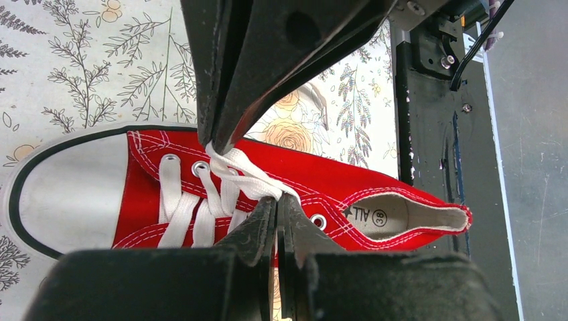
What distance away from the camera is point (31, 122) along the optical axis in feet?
0.550

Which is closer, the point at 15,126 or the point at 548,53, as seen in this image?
the point at 15,126

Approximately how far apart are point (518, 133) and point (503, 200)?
96 mm

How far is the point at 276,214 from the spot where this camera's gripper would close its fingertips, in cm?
3.9

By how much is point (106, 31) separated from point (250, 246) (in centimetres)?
19.7

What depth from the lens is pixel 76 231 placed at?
133mm

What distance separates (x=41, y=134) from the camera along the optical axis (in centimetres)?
16.8

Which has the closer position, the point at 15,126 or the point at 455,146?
the point at 15,126

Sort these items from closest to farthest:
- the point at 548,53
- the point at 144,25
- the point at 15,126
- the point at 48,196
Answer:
the point at 48,196 < the point at 15,126 < the point at 144,25 < the point at 548,53

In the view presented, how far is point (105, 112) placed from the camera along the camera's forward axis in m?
0.183

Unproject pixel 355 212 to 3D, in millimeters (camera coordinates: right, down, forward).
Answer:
(45, 32, 187)

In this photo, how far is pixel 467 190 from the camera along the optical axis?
285mm

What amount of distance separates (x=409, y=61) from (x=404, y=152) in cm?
9.8

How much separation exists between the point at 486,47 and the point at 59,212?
448 mm

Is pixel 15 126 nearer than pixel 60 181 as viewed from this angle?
No

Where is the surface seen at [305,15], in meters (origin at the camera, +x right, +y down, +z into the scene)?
(0.004, -0.026, 0.051)

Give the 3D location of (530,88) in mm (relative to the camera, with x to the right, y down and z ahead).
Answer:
(319, -97, 370)

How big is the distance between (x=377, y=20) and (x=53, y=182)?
152 mm

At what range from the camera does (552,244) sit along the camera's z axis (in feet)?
1.047

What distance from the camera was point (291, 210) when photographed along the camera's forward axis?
0.112 metres

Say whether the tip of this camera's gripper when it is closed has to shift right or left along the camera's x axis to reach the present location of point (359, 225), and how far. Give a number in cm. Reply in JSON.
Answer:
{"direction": "right", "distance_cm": 4.9}

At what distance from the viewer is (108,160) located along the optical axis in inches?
5.66

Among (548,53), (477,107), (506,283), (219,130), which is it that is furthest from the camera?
(548,53)

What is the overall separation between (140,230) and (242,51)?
11.0 centimetres

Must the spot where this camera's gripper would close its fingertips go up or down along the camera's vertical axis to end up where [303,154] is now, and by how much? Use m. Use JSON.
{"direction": "up", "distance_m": 0.024}

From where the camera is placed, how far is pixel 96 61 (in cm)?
18.8

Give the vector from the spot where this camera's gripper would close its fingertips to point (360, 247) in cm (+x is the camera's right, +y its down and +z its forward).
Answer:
(4.4, 2.8, 1.0)
